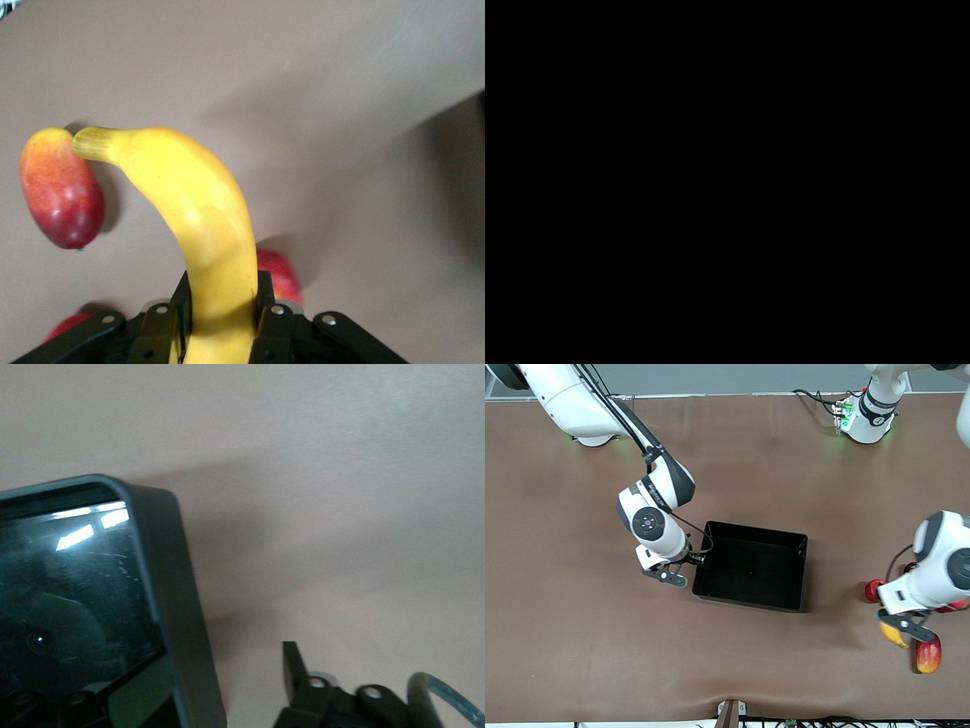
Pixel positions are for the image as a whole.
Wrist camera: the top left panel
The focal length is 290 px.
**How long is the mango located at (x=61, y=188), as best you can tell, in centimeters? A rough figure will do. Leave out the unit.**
11

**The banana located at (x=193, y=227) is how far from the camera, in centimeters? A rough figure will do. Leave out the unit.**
13

